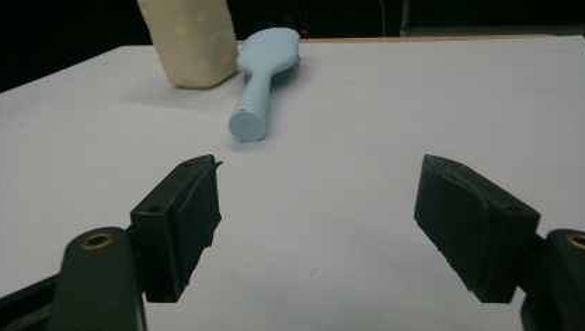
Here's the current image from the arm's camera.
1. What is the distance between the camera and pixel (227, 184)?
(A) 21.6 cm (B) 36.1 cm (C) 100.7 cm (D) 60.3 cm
A
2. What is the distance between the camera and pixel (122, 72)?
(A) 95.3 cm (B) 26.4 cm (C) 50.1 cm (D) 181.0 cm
C
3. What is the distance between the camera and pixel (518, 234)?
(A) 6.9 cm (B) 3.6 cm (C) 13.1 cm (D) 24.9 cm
A
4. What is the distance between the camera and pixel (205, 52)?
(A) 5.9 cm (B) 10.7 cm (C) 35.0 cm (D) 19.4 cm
C
